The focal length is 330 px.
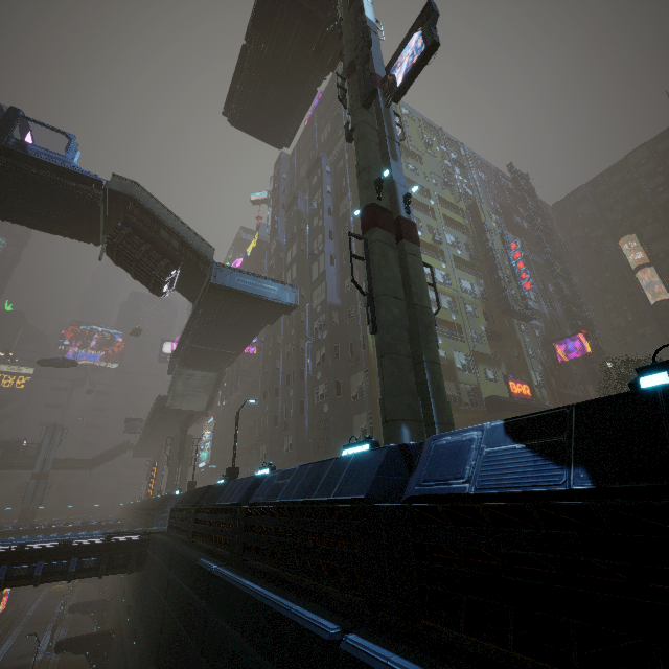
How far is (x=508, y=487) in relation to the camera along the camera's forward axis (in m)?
3.10

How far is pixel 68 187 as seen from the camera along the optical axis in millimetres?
18484

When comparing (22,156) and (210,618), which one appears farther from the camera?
(22,156)

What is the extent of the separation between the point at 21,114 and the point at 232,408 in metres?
38.9

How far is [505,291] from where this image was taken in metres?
35.3

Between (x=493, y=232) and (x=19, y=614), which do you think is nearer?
(x=493, y=232)

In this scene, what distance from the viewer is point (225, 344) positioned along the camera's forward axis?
30.1 m

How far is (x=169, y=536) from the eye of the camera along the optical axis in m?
16.4

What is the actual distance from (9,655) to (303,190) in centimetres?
6079

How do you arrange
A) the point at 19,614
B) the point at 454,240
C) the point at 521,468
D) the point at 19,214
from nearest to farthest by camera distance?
the point at 521,468 → the point at 19,214 → the point at 454,240 → the point at 19,614

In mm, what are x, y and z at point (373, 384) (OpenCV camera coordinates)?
(2697, 3416, 23016)

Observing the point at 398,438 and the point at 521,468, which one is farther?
the point at 398,438

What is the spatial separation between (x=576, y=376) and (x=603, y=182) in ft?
132

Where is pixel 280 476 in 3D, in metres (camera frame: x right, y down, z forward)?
(-1.32, 3.48, 8.22)

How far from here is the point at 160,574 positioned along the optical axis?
14.3 meters

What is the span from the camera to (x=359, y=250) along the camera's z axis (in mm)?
28109

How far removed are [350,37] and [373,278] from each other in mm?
14041

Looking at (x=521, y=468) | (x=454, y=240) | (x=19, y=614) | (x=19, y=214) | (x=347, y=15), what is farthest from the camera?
(x=19, y=614)

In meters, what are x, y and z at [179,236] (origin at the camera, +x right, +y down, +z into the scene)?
(-9.35, -5.88, 20.14)

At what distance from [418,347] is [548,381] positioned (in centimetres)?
3396

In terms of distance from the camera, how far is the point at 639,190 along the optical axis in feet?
173

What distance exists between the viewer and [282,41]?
886 inches

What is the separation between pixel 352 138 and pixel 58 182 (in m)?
16.3
